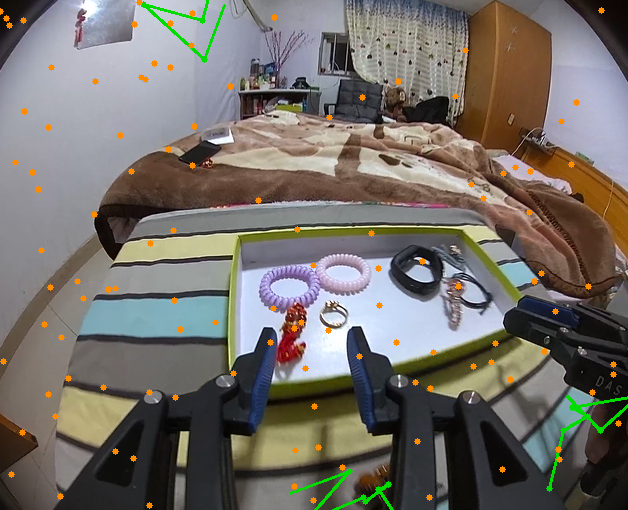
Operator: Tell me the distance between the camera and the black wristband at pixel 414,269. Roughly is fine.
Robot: 0.26 m
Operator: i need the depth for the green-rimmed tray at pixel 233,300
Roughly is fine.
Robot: 0.18 m
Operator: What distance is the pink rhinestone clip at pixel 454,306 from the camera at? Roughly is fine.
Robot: 0.22 m
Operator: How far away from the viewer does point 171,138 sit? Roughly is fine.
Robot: 1.41 m
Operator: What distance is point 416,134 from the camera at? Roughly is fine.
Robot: 1.17 m
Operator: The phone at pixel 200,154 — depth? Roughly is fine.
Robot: 0.68 m
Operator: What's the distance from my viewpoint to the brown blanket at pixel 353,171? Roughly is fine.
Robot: 0.68 m
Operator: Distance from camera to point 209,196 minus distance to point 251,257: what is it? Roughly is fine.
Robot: 0.28 m
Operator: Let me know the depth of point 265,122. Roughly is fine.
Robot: 1.06 m
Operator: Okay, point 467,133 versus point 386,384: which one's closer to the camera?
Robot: point 386,384
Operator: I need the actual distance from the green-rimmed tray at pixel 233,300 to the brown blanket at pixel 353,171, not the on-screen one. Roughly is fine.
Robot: 0.60 m
